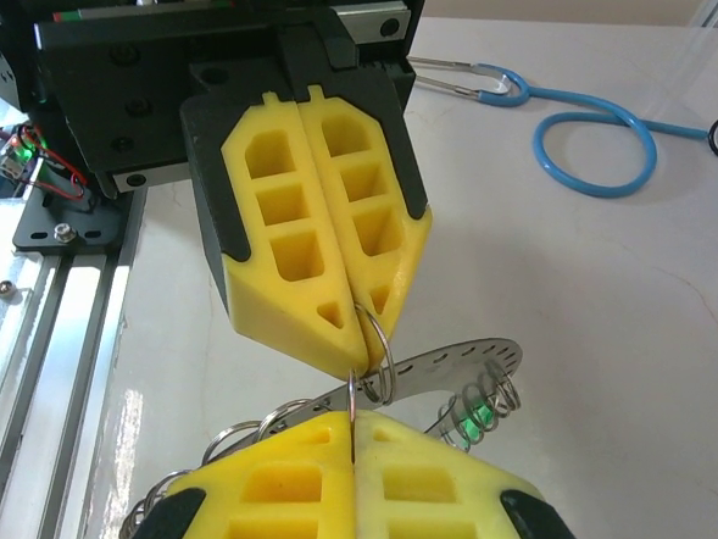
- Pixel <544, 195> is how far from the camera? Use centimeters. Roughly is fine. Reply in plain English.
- The camera is separated from pixel <544, 195> by 41 centimeters.
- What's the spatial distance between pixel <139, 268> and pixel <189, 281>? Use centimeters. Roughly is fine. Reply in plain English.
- As the crow flies, pixel <139, 268> to pixel <189, 281> is 4 centimeters.
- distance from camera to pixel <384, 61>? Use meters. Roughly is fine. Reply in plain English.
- Pixel <384, 61> appears at a camera distance of 0.16 meters.
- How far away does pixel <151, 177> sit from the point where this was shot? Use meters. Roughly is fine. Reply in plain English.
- In this image, the depth of pixel <151, 177> is roughly 0.15 meters.
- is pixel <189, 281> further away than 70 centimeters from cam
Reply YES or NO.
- NO.
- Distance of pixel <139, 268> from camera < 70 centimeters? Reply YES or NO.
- YES.
